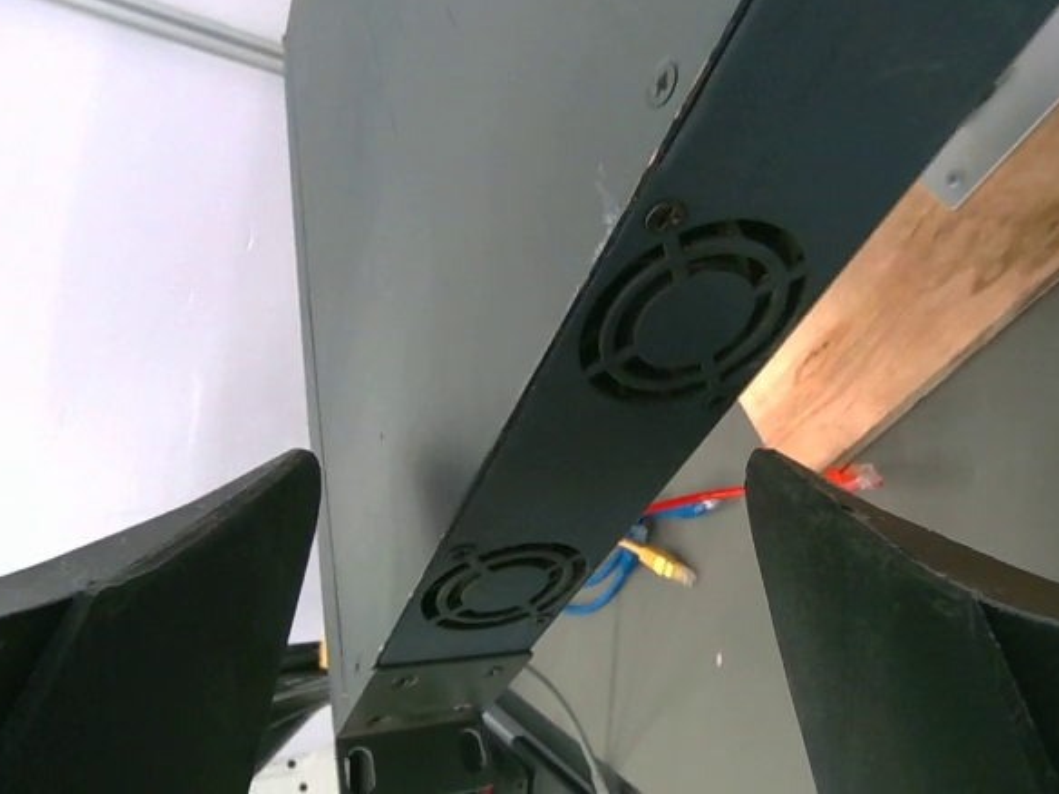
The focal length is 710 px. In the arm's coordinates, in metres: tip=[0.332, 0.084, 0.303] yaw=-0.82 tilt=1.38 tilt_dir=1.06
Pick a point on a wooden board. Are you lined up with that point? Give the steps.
Wooden board: pixel (940, 278)
Where the gripper would land if lowered vertically: (533, 461)
Offset right in the image ~ -0.041 m, ignoring height (the point only appears right of the landing spot because of the viewpoint)
Offset up in the image ~ 0.133 m
Image right, in the arm's axes = (cos(yaw), sin(yaw)) = (cos(-0.82), sin(-0.82)) = (0.682, -0.731)
Image up, in the arm's axes = (-sin(yaw), cos(yaw)) = (0.731, 0.682)
Move = offset right * image right + offset up * image up = -0.041 * (0.682, -0.731) + 0.133 * (0.731, 0.682) = (0.069, 0.121) m
Target = tip + move = (0.332, 0.084) + (0.069, 0.121) = (0.401, 0.205) m
Length of the move = sqrt(0.069**2 + 0.121**2) = 0.139 m
Lined up (within 0.02 m)? 0.139 >= 0.02, so no
